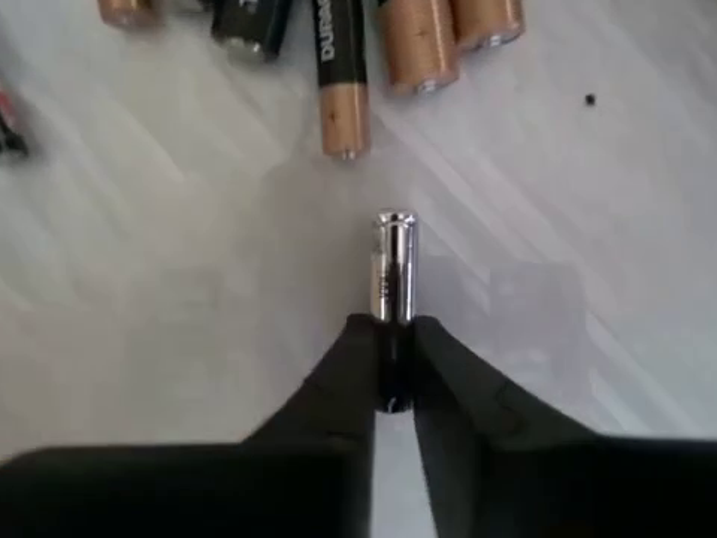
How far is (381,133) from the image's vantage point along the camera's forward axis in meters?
0.093

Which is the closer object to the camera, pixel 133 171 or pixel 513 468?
pixel 513 468

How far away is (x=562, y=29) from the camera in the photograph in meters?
0.092

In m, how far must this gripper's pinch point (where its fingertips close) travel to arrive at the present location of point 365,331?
0.015

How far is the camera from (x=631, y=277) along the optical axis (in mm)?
100

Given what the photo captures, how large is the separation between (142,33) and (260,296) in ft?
0.176

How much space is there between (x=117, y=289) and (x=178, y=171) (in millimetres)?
27

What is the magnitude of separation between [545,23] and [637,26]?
1.8cm

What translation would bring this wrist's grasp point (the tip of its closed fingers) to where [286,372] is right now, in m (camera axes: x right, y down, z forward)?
(-0.023, 0.003, -0.010)

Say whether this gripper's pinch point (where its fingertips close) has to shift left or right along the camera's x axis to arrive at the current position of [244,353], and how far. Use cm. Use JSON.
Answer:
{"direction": "left", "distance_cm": 3.1}

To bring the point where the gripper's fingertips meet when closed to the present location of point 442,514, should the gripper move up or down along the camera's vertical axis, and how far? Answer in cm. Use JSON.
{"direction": "down", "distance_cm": 2.2}

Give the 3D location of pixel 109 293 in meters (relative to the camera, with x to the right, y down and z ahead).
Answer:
(-0.050, 0.005, 0.095)

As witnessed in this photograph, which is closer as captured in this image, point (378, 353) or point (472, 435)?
point (472, 435)

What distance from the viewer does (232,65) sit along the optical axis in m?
0.089

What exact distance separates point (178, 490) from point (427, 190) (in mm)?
74

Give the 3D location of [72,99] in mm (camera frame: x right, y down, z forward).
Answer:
(-54, -32, 89)

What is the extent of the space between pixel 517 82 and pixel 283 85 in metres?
0.045

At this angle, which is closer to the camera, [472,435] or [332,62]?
[472,435]

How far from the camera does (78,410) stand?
98 millimetres

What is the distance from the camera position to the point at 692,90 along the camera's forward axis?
0.095m

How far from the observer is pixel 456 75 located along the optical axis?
0.297 feet

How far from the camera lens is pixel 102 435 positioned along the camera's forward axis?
0.325 feet

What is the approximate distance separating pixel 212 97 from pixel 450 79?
0.147ft

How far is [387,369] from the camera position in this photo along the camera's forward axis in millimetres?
96

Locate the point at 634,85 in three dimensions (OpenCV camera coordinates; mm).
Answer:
(53, -35, 94)
